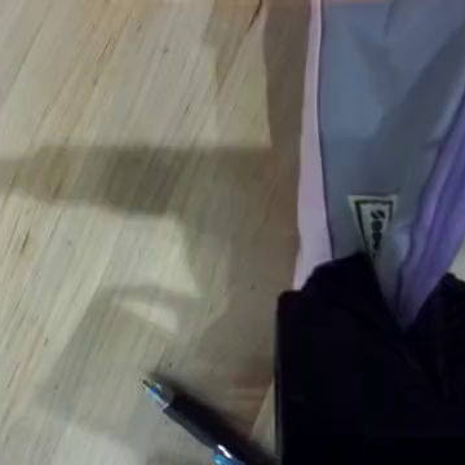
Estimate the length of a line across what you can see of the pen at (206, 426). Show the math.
Actual span ~ 1.8 cm
Edge pixels: (196, 439), (218, 412)
Span in pixels = sqrt((218 - 196)**2 + (439 - 412)**2) = 35 px
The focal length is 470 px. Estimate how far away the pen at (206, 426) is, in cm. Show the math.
Depth = focal length * actual span / span in pixels = 470 * 1.8 / 35 = 24.2 cm
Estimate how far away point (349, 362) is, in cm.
10.5
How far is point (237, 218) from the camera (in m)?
0.255
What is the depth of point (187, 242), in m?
0.250
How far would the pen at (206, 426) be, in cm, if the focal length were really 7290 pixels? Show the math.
Depth = focal length * actual span / span in pixels = 7290 * 1.8 / 35 = 374.9 cm
